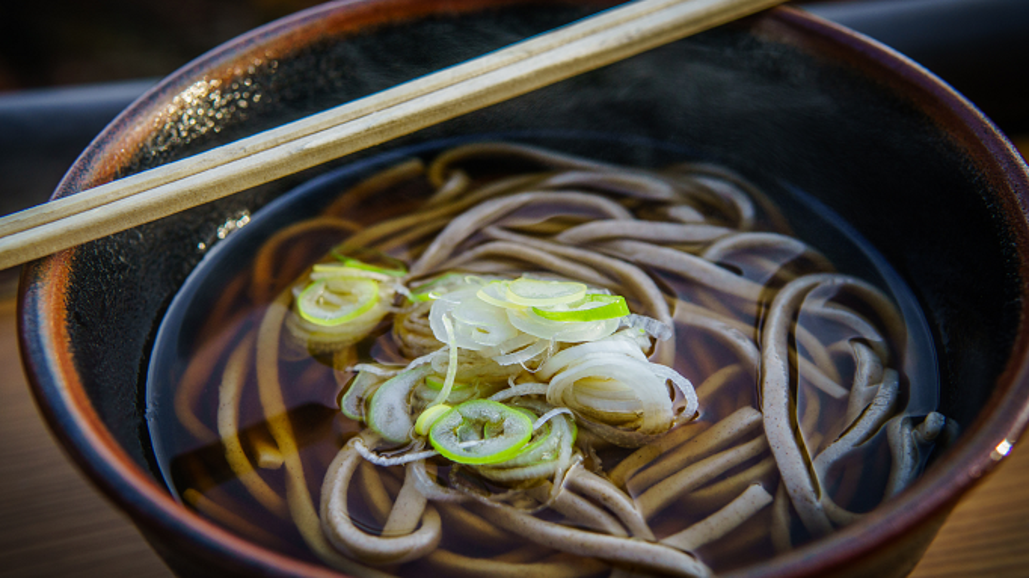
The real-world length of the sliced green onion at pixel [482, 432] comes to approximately 0.019 m.
